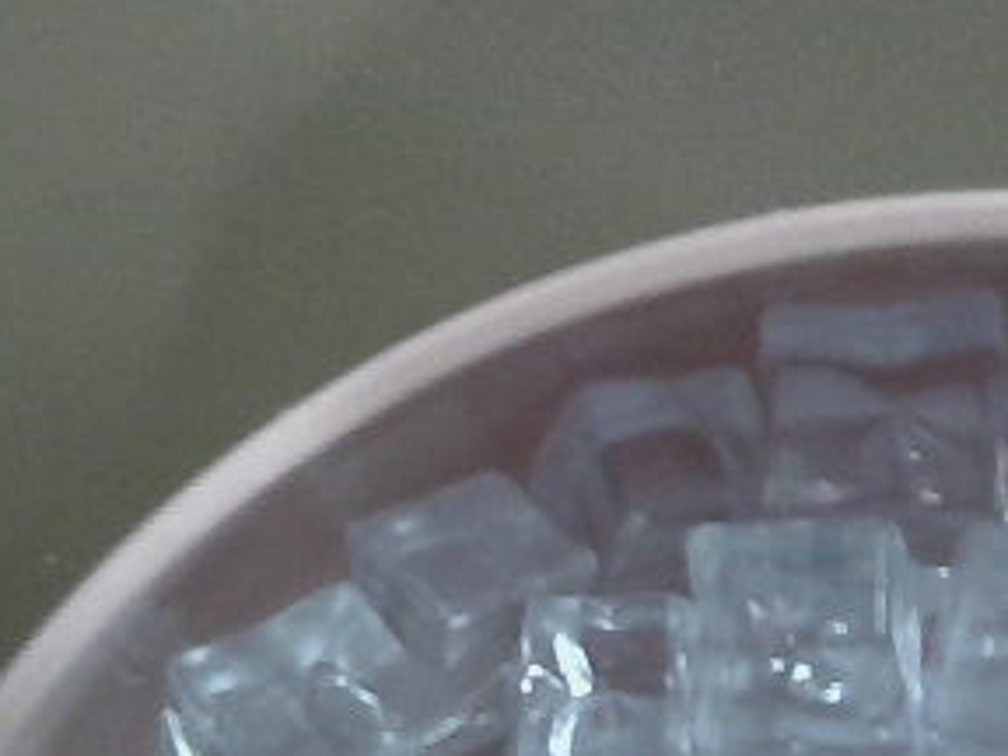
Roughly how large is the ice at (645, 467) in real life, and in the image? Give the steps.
True span ≈ 2.3 cm
Edges: (645, 379), (645, 586)
Span in the image = 586 − 379 = 207 px
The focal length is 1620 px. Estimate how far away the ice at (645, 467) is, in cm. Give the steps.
Depth = focal length × true span / span in the image = 1620 × 2.3 / 207 = 18.0 cm
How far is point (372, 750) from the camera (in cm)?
17.7
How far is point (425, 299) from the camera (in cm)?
22.2
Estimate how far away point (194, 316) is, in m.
0.223
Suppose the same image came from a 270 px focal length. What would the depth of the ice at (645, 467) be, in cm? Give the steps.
Depth = focal length × true span / span in the image = 270 × 2.3 / 207 = 3.0 cm
